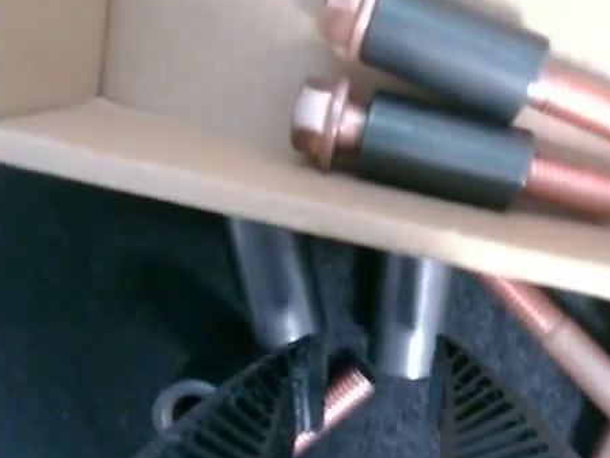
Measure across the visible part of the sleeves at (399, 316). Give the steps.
Real span ~ 1.5 cm
Edges: (376, 313), (441, 322)
Apparent span = sqrt((441 - 376)**2 + (322 - 313)**2) = 66 px
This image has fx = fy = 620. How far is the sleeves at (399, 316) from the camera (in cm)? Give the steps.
Distance from the camera = focal length * real span / apparent span = 620 * 1.5 / 66 = 14.1 cm
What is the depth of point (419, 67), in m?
0.13
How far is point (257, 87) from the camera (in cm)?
14.3
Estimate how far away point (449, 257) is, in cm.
11.2
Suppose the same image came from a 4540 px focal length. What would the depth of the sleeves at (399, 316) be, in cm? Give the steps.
Distance from the camera = focal length * real span / apparent span = 4540 * 1.5 / 66 = 103.2 cm
